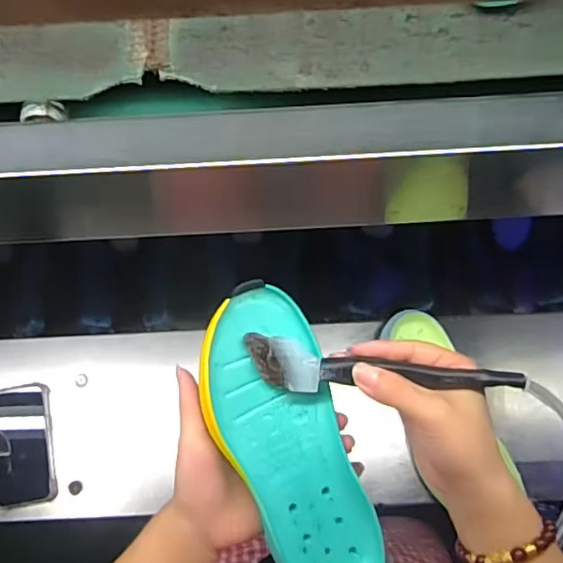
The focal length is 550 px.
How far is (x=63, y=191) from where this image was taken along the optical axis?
779 mm

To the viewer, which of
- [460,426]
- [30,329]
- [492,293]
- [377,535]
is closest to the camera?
[460,426]

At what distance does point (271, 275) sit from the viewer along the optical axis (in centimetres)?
84.5

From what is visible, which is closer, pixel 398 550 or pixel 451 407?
pixel 451 407

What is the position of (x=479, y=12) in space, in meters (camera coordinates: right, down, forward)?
(0.137, -0.187, 0.413)

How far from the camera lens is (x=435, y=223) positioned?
0.836m

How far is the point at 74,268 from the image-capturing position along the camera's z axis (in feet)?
2.685

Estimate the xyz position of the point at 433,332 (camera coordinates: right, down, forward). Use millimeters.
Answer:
(195, 67, 723)

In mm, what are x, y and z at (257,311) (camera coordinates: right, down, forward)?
(-17, 21, 376)

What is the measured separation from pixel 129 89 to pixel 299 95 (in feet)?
0.388

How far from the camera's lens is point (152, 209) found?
831 mm

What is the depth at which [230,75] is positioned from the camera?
39.1 cm

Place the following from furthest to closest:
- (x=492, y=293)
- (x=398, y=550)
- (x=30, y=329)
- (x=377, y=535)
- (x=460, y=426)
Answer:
(x=492, y=293) → (x=30, y=329) → (x=398, y=550) → (x=377, y=535) → (x=460, y=426)

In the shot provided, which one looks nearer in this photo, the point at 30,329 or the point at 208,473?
the point at 208,473

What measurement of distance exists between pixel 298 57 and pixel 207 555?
350mm

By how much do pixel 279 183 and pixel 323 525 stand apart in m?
0.568

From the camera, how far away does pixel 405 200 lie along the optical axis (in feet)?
2.685

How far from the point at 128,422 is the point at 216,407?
42.2cm

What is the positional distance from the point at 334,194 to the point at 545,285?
0.374m

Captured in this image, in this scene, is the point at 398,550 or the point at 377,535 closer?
the point at 377,535

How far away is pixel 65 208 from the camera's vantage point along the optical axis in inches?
30.79

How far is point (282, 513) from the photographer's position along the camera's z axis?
364 mm

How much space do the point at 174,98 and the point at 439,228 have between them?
0.548 meters
